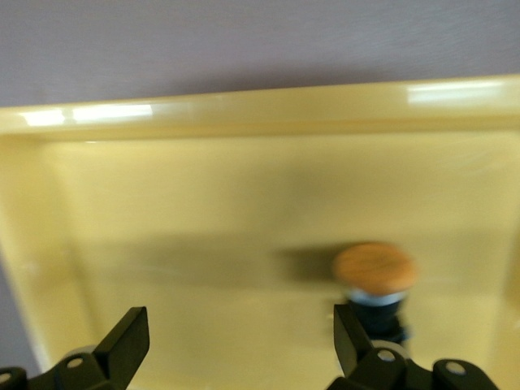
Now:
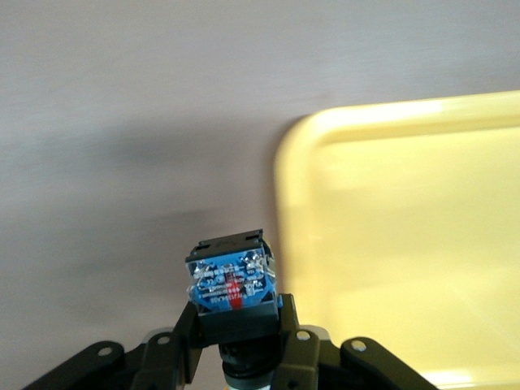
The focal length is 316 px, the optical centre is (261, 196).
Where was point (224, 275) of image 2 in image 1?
out of view
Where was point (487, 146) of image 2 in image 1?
[209, 157]
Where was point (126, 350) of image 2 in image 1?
on the gripper
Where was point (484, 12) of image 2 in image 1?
out of view
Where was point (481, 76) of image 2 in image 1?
[186, 73]
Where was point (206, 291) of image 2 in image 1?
out of view
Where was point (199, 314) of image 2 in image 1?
on the gripper
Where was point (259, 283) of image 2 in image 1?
out of view
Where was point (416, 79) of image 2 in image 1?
[117, 74]
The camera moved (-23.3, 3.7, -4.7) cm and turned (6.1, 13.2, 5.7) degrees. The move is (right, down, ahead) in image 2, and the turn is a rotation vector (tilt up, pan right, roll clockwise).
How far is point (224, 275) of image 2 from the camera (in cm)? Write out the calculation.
Match in image 1: out of view, so can't triangulate
Depth ≈ 13.3 cm
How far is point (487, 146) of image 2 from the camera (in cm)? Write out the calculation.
Match in image 1: (209, 157)
Lens distortion: small
Corrected for the turn = (209, 157) rotated by (-6.1, -13.2, -5.7) degrees = (128, 199)
Parallax in x = 128 − 487 = -359 px
Pixels from centre = 128 − 261 = -133 px
Depth = (focal length × move right − pixels from centre × move ahead) / parallax = (316 × (-23.3) − (-133) × (-4.7)) / (-359) = (-7362.8 − 625.1) / (-359) = -7987.9 / (-359) = 22.3 cm
